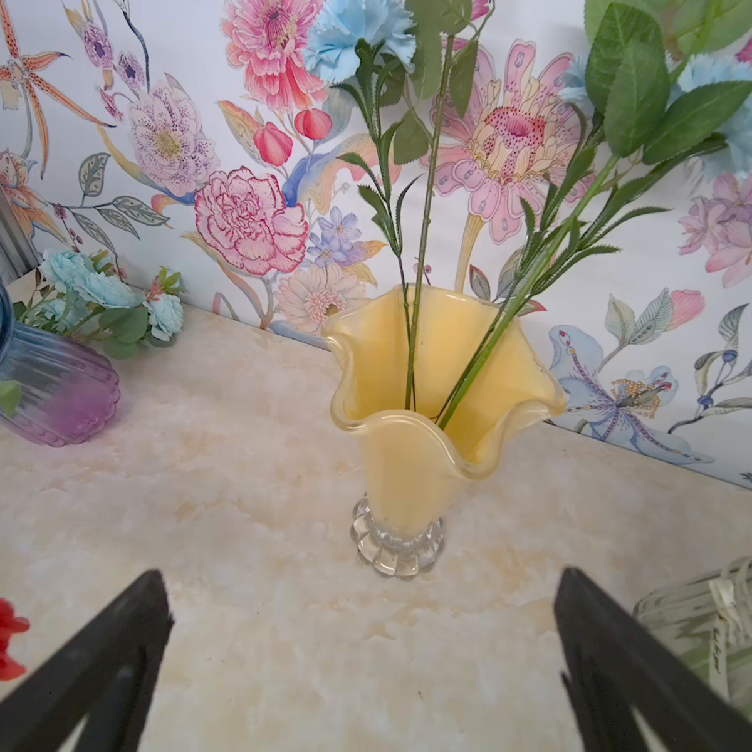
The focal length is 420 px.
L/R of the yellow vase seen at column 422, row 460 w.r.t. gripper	Right.
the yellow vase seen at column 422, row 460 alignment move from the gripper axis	3.3 cm right and 6.4 cm down.
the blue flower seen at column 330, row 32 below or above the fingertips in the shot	Above.
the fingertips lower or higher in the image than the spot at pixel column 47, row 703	Higher.
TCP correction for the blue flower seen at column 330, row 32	2.1 cm left and 14.0 cm up.
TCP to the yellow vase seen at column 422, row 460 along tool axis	12.5 cm.
